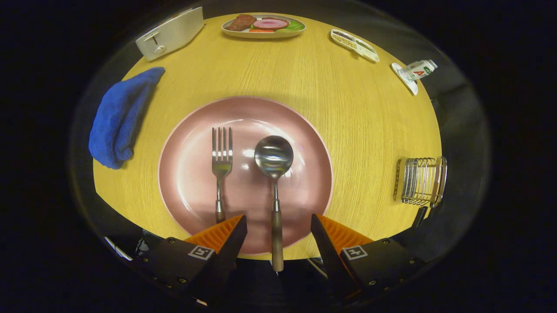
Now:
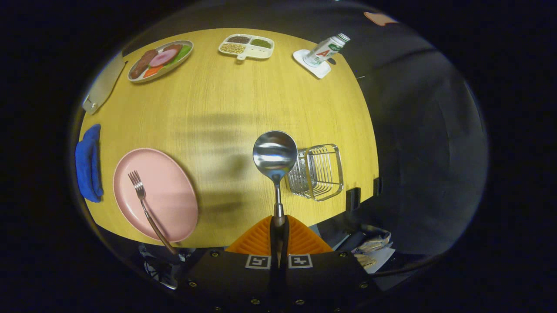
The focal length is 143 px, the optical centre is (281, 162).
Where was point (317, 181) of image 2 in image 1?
[416, 193]
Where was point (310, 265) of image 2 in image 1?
on the gripper
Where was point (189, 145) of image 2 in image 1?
[321, 122]
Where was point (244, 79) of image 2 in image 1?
[366, 74]
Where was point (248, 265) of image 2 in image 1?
on the gripper
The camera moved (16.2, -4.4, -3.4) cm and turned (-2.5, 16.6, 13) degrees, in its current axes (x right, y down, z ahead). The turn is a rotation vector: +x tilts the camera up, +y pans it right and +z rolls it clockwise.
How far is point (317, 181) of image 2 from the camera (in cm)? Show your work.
Same point in image 1: (416, 193)
Lens distortion: too large to triangulate
Depth by eye ≈ 33.4 cm
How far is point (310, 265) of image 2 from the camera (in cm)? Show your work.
Same point in image 1: it moves with the camera, so can't triangulate
Depth by eye ≈ 5.6 cm
